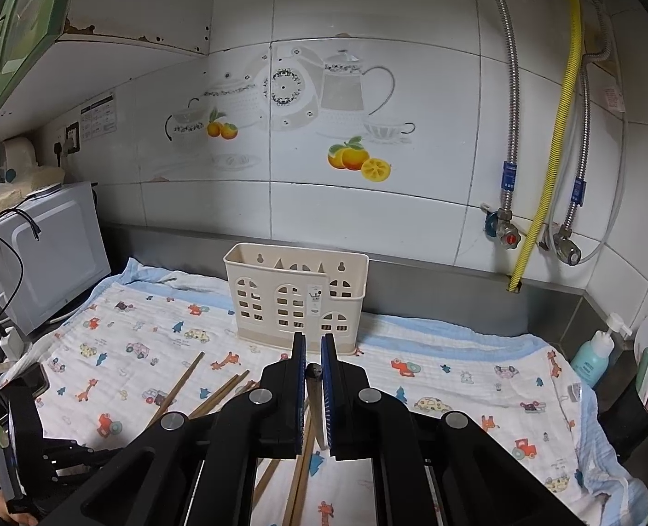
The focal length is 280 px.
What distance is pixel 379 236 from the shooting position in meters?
0.470

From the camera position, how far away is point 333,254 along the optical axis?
1.342ft

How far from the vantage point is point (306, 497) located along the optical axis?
0.218 m

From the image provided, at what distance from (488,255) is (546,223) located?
128 millimetres

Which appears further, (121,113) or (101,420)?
(121,113)

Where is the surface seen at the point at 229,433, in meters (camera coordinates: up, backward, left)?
(-0.043, -0.059, 0.024)

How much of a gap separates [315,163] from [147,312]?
417mm

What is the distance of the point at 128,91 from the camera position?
0.430 metres

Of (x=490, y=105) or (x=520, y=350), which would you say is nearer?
(x=490, y=105)

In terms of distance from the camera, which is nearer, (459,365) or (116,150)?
(459,365)

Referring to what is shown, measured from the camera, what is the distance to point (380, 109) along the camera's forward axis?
378mm

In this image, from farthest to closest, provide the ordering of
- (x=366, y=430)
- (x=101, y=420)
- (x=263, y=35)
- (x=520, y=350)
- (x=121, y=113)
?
(x=121, y=113) → (x=520, y=350) → (x=263, y=35) → (x=101, y=420) → (x=366, y=430)

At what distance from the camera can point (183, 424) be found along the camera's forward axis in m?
0.060

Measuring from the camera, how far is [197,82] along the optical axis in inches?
16.02

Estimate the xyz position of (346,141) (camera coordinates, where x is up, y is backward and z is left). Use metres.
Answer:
(0.190, -0.413, -0.037)

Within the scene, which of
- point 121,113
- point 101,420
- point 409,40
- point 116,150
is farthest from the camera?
point 116,150

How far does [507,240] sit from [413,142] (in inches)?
7.91

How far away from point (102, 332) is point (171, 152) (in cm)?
37.9

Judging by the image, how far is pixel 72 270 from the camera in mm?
447

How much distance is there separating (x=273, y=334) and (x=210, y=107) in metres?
0.410

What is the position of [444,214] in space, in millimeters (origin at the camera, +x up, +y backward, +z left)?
(78, -427, -196)

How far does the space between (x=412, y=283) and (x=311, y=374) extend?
1.243ft

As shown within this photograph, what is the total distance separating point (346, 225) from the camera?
476mm
